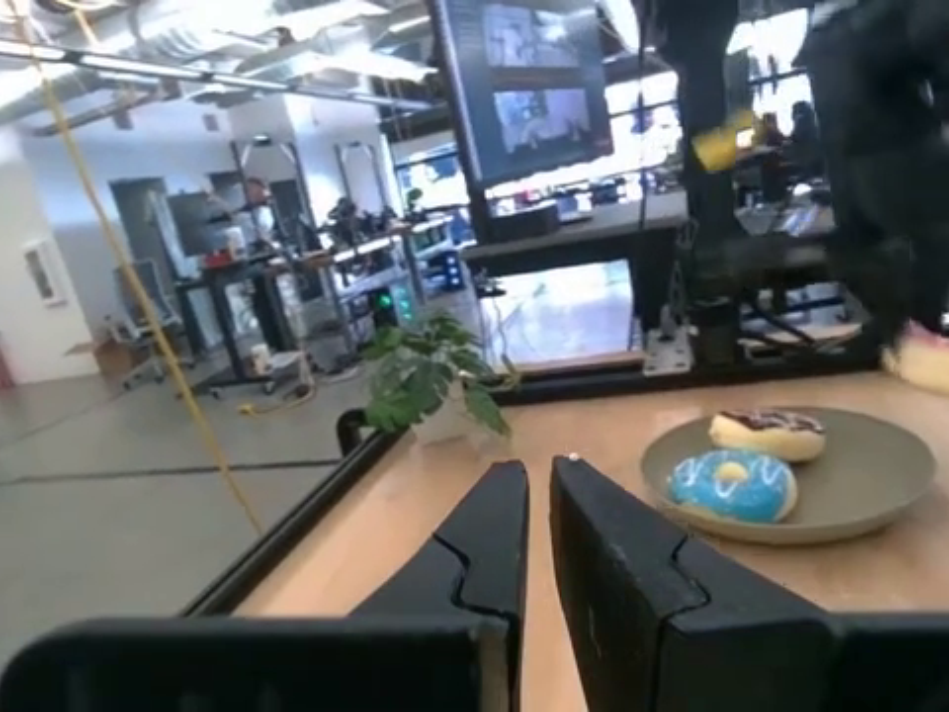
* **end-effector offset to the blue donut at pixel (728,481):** Right 0.165 meters, then down 0.171 meters, then forward 0.289 meters.
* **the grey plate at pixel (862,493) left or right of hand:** Right.
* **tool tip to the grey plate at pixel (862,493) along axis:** 0.278 meters.
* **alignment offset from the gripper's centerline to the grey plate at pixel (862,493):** Right 0.254 meters, then down 0.174 meters.
